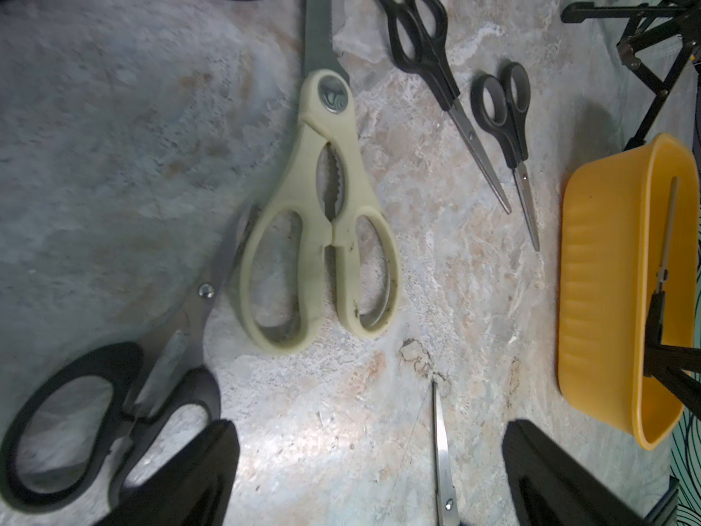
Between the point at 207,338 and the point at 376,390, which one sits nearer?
the point at 207,338

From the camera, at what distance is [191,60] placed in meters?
0.121

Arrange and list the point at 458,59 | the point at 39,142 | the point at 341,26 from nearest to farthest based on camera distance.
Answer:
the point at 39,142 < the point at 341,26 < the point at 458,59

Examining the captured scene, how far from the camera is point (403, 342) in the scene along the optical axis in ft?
0.578

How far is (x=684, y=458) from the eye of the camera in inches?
19.93

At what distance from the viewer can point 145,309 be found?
0.116m

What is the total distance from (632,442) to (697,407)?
9.25 inches

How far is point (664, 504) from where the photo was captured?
471mm

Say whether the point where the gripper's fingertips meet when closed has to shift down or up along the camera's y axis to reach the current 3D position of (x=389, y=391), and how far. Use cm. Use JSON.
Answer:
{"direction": "down", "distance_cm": 1.9}

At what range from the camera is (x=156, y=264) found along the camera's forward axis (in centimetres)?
11.7

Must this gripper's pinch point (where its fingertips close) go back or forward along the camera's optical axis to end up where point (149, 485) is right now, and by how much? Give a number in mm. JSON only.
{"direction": "back", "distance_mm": 23}

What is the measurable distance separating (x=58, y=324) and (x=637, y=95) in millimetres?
565

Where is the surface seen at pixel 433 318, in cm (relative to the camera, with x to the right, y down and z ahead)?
(5.4, 3.4, 18.8)

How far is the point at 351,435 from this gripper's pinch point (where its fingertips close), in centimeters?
7.6

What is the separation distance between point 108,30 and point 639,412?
1.203 feet

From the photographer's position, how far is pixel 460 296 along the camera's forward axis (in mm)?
199

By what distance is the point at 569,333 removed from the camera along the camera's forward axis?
0.252 m

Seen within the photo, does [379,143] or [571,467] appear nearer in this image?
[571,467]

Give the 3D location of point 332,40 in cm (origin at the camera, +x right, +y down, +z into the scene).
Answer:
(-0.8, -9.8, 14.1)

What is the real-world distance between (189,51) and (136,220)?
6.4 cm

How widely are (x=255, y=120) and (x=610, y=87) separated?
39.8 cm

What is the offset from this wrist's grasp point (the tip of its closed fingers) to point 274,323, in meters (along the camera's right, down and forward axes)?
(-0.041, -0.026, 0.045)

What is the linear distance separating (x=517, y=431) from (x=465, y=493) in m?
0.170

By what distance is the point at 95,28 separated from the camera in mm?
107

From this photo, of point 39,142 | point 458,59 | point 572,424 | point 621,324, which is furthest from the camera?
point 572,424

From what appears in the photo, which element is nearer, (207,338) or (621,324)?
(207,338)

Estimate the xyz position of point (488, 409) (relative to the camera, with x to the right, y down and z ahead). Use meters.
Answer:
(0.107, 0.106, 0.218)
